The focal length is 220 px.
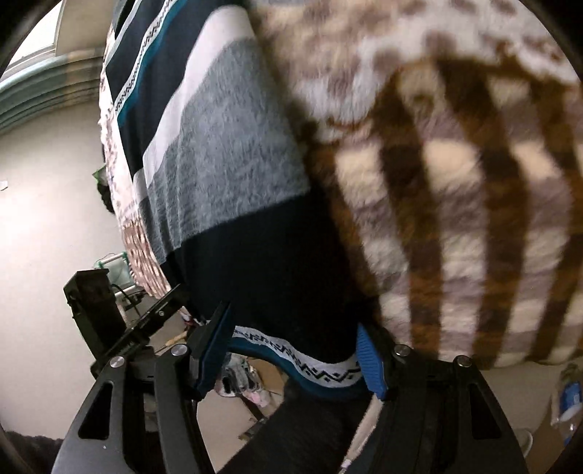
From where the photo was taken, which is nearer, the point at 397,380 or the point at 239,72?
the point at 397,380

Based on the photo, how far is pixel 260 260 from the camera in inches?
4.23

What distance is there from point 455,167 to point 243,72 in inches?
3.85

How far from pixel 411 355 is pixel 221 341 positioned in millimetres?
80

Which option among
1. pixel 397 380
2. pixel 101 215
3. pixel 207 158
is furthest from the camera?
pixel 101 215

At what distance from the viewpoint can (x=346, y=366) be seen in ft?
0.35

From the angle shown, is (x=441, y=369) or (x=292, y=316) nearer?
(x=441, y=369)

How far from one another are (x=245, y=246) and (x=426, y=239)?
0.08 metres

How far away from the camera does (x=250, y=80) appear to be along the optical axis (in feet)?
0.27

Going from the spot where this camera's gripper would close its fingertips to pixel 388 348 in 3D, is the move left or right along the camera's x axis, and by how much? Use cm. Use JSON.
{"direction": "right", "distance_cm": 3.8}

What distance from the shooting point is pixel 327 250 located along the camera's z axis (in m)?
0.10

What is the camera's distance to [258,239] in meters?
0.10

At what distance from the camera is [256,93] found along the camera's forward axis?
8.3 cm

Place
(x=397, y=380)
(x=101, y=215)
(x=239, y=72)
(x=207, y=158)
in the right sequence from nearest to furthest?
1. (x=397, y=380)
2. (x=239, y=72)
3. (x=207, y=158)
4. (x=101, y=215)

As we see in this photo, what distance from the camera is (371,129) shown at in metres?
0.07

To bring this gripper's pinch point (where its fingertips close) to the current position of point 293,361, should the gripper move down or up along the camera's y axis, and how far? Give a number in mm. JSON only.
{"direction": "down", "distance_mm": 32}

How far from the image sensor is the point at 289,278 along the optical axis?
10.0 centimetres

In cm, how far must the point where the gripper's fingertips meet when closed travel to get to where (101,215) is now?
203.6

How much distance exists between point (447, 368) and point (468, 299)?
28mm

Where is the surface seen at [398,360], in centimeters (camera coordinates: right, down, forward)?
(4.0, 4.2, 6.9)

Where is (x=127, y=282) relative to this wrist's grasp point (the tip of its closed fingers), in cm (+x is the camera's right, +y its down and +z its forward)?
(-125.2, 24.1, 127.5)

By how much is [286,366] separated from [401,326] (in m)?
0.08

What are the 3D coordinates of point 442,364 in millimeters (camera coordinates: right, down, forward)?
(60, 46, 64)

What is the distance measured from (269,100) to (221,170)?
0.04 meters

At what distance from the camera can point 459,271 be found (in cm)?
6.5

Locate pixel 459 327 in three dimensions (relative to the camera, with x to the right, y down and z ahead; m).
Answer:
(0.071, 0.034, 0.070)

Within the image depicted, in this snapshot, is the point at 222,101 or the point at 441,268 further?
the point at 222,101
